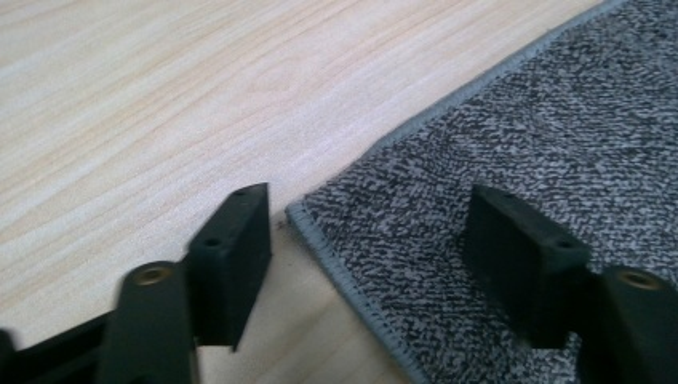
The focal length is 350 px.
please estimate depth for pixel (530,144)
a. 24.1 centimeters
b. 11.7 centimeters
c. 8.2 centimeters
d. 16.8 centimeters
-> b
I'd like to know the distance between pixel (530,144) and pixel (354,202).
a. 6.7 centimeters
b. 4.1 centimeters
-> a
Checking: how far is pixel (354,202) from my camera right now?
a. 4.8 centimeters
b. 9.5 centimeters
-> b
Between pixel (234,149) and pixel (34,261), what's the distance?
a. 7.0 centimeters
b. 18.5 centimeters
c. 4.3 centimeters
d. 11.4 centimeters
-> a
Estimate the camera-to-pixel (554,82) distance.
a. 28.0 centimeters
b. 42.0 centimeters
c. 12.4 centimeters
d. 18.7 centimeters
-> c
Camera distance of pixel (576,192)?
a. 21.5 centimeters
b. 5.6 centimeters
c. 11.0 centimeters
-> c
